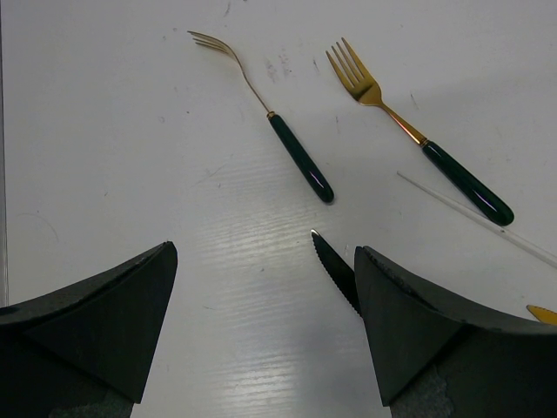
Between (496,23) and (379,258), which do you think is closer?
(379,258)

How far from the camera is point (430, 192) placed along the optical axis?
262mm

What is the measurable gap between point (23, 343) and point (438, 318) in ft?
0.272

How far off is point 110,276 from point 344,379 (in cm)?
20.5

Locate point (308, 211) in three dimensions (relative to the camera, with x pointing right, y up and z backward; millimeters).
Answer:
(25, 0, -272)

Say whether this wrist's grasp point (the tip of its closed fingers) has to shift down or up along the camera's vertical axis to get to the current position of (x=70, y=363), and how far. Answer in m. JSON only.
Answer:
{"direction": "down", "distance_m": 0.017}

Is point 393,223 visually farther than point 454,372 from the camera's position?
Yes

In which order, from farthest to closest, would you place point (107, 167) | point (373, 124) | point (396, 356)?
point (107, 167) > point (373, 124) > point (396, 356)

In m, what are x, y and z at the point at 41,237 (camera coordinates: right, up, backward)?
(-0.207, -0.023, -0.295)

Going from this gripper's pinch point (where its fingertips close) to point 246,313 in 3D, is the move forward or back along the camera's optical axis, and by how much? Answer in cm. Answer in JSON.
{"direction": "forward", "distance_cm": 11.5}

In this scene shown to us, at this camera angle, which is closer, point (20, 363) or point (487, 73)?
point (20, 363)

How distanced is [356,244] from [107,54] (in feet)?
0.939

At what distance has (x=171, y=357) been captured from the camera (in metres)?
0.265

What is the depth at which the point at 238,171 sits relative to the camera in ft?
0.932

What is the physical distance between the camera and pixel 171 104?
30.2 centimetres

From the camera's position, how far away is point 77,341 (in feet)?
0.257

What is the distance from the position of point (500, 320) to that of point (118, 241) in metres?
0.281

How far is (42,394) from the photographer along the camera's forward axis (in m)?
0.069

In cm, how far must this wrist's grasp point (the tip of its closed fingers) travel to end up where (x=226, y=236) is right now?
13.2

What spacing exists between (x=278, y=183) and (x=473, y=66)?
0.185 m

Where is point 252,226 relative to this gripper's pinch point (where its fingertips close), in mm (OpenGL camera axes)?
(-14, 5, -126)

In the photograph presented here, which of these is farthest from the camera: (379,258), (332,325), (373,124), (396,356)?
(373,124)

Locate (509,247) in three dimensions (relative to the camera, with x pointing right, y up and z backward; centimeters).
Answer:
(17.2, -2.7, -25.0)

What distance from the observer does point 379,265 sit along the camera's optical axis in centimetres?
11.7

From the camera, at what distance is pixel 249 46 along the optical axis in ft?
0.989

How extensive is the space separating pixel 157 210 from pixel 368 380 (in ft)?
0.696

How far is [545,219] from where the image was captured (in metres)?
0.250
